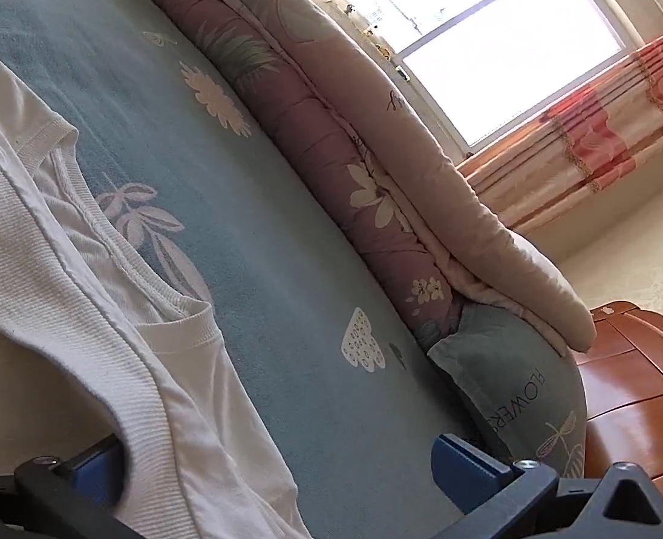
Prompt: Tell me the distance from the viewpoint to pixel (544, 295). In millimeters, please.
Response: 752mm

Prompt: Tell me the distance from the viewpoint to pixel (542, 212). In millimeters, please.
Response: 2125mm

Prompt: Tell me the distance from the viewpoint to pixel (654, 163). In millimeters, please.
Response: 2008mm

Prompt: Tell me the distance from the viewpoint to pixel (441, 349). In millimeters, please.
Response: 642mm

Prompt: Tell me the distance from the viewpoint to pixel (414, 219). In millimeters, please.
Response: 776mm

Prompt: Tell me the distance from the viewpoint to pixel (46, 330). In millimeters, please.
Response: 117mm

